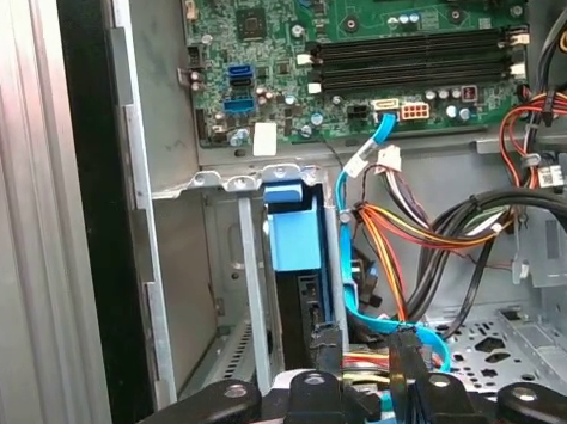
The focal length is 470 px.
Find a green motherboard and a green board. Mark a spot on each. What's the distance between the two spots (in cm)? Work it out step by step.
Green motherboard: pixel (321, 29), depth ≈ 34.3 cm
Green board: pixel (247, 25), depth ≈ 34.3 cm
Difference in the image plane ≈ 5.4 cm
Depth difference = 34.3 - 34.3 = 0.0 cm
Distance = sqrt(difference in the image plane^2 + depth difference^2) = sqrt(5.4^2 + 0.0^2) = 5.4 cm
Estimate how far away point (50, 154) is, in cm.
37.5
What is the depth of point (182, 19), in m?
0.348
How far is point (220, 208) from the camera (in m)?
0.372
